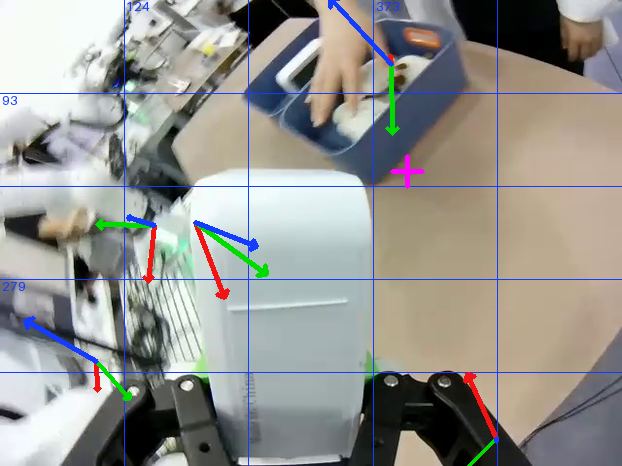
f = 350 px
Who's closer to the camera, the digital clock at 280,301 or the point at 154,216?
The digital clock at 280,301.
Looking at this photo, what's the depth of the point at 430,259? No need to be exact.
419 millimetres.
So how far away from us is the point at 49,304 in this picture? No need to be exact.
979 millimetres.
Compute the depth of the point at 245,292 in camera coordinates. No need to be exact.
84 millimetres.
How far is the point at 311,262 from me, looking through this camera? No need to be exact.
86 millimetres.
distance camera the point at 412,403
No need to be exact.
97 millimetres.
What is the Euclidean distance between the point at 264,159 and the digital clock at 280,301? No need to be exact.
668 millimetres.
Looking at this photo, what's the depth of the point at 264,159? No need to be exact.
722 millimetres.
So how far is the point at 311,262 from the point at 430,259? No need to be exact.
364 millimetres.
